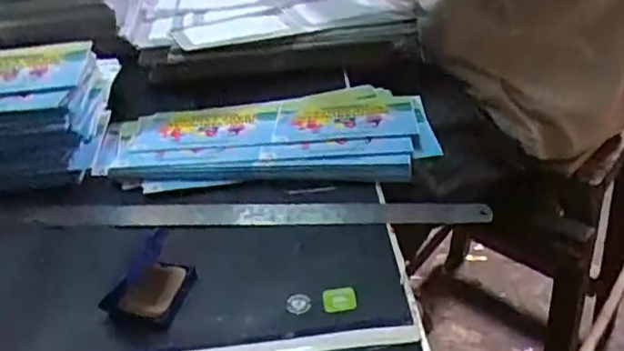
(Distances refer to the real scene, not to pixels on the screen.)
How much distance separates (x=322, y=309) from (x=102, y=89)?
1.221ft

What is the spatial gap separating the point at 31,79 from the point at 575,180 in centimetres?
75.6

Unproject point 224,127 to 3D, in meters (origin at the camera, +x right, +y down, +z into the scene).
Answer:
(-0.098, -0.053, 0.700)

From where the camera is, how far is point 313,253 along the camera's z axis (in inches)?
22.06

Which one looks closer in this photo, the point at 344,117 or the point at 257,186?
the point at 257,186

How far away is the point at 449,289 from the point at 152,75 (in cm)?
99.8

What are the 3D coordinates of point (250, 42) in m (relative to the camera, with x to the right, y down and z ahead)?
(-0.077, -0.168, 0.786)

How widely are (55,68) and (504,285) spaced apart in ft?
4.194

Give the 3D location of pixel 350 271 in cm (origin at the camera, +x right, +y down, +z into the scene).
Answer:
(3.3, 8.1, 52.6)

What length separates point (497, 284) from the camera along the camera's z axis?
1.582 metres

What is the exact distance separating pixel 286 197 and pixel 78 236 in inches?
8.24

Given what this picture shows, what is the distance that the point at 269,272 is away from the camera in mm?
547

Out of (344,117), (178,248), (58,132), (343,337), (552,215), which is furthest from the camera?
(552,215)

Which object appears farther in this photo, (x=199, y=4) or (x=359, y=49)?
(x=199, y=4)

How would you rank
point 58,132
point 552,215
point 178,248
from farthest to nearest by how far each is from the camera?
point 552,215 > point 58,132 > point 178,248

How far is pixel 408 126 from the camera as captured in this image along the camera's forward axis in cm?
66.4

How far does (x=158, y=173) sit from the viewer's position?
644mm

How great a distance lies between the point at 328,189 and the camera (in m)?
0.615

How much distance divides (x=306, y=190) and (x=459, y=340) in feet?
3.169

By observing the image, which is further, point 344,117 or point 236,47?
point 236,47

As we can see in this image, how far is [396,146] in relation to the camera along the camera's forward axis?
0.637 meters

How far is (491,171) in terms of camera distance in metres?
0.913

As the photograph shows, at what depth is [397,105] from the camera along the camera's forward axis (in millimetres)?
709
